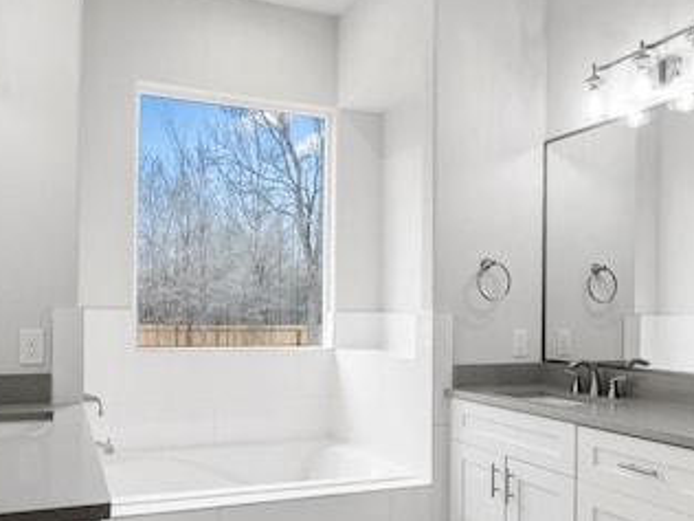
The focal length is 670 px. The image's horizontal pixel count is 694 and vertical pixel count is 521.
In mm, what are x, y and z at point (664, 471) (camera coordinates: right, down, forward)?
(878, 591, 1846)

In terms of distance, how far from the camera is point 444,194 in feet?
9.59

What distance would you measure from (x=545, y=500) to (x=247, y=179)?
2353 mm

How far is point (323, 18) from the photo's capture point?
12.8 feet

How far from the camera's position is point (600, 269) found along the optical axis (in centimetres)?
286

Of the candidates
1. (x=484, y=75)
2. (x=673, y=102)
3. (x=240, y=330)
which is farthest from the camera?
(x=240, y=330)

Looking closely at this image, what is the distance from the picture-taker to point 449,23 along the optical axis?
2988 millimetres

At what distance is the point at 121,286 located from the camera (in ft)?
10.9

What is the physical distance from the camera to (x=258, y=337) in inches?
146

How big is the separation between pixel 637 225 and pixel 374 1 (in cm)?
174

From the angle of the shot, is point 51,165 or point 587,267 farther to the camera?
point 587,267

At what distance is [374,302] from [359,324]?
6.2 inches

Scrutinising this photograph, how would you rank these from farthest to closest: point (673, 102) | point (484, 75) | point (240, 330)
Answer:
1. point (240, 330)
2. point (484, 75)
3. point (673, 102)

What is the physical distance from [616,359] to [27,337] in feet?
7.36

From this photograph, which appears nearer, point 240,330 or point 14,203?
point 14,203

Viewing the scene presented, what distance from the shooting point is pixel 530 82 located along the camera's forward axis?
3.18 metres

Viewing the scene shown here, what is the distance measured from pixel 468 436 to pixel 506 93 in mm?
1538

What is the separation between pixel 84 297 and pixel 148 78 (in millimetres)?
1167

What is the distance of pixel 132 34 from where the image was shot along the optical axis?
3.43 m

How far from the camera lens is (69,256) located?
7.36ft

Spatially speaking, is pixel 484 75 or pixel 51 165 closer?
pixel 51 165

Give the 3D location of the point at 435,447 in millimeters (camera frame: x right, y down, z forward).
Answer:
(381, 814, 2842)

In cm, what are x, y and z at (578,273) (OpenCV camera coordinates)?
(100, 7, 295)
